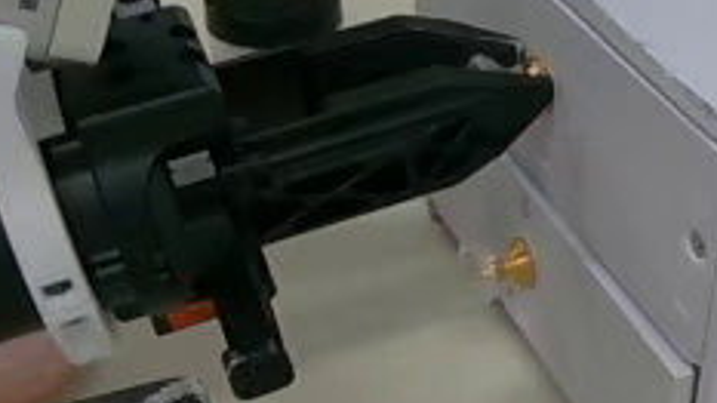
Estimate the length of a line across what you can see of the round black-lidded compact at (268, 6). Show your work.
Real size ≈ 4.9 cm
Opposite edges: (207, 6), (340, 6)
Size in the image = 340 − 207 = 133 px
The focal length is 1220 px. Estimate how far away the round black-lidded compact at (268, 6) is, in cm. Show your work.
Distance = focal length × real size ÷ size in the image = 1220 × 4.9 ÷ 133 = 44.9 cm
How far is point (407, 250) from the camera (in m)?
0.38
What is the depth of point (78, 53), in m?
0.21
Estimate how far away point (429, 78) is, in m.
0.26
